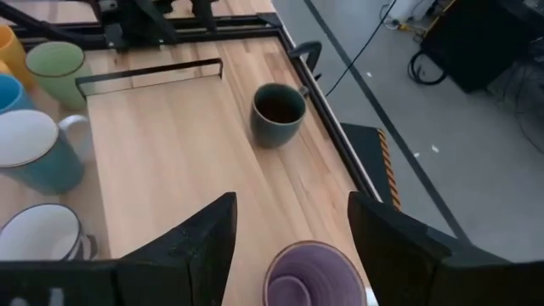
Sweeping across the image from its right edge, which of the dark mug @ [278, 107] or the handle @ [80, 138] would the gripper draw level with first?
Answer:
the dark mug
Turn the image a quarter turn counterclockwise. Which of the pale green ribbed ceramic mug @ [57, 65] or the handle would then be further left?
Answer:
the pale green ribbed ceramic mug
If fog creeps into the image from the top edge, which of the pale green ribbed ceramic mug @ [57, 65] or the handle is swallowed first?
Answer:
the pale green ribbed ceramic mug
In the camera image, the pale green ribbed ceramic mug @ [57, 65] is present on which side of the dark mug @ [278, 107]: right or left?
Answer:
left
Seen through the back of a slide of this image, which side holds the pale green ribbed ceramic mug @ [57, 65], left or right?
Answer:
right
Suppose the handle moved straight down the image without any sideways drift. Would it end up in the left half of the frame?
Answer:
yes
